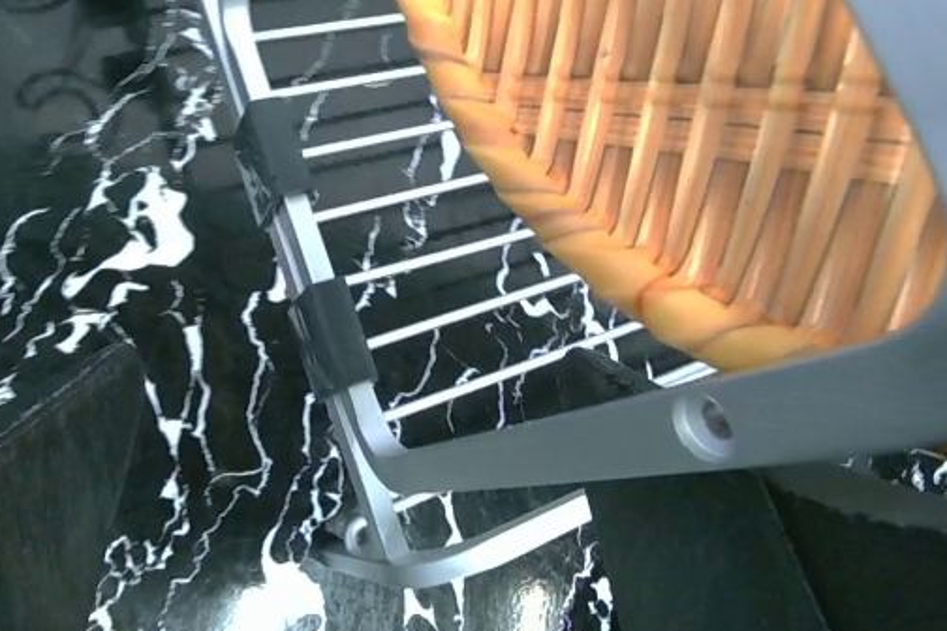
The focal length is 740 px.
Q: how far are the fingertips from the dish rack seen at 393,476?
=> 2.2 inches
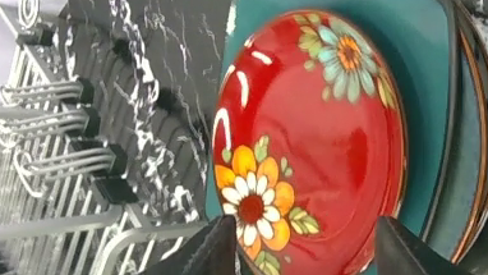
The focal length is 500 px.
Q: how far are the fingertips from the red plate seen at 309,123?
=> 5.7 inches
